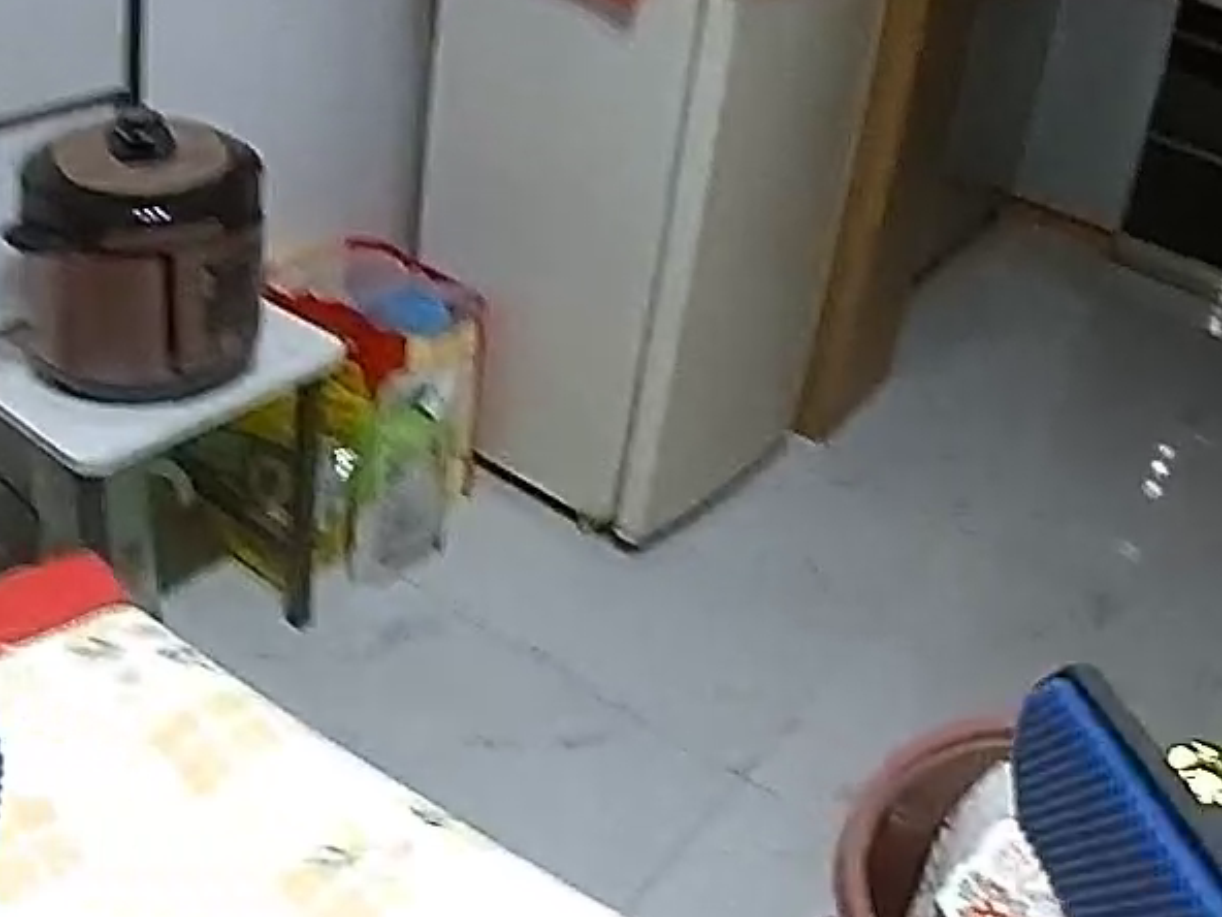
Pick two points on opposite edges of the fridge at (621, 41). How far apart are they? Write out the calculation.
Physical span ≈ 64.9 cm
Opposite edges: (438, 7), (870, 89)
Apparent span = √((870 − 438)² + (89 − 7)²) = 440 px
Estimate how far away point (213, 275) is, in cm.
127.4
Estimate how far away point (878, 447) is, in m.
2.211
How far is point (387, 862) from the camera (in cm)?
48.1
